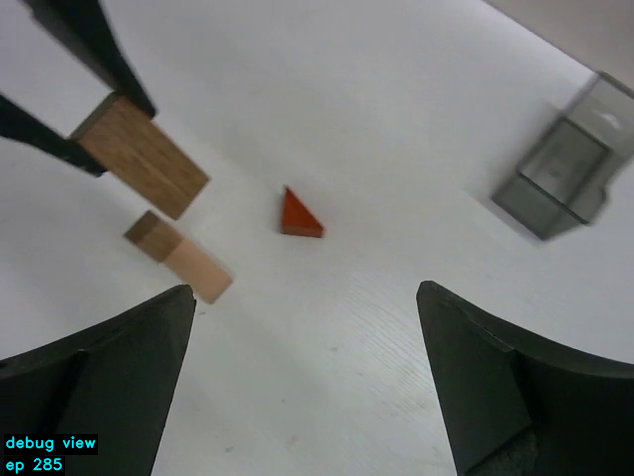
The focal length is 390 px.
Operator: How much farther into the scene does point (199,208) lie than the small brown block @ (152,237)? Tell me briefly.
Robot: 7.8 centimetres behind.
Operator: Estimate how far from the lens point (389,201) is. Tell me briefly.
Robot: I'd say 40.8 centimetres.
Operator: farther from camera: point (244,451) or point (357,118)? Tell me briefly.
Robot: Point (357,118), it's more distant.
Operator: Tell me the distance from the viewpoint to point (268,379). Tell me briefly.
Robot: Around 35.0 centimetres.
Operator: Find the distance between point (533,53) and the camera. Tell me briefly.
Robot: Roughly 47.1 centimetres from the viewpoint.
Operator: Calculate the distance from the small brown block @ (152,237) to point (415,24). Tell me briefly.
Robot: It comes to 40.2 centimetres.
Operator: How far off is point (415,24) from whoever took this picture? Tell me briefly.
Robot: It's about 48.0 centimetres away.
